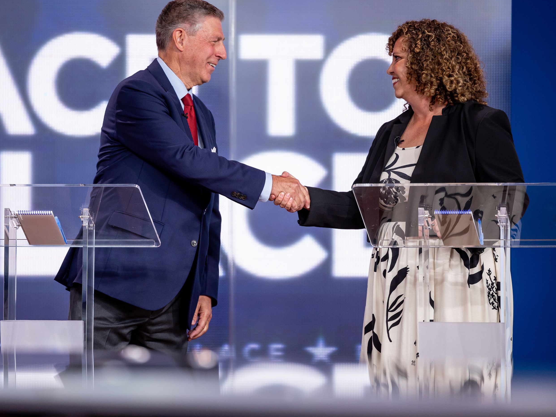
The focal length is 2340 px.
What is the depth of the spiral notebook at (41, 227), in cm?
757.8
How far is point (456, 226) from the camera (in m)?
7.525
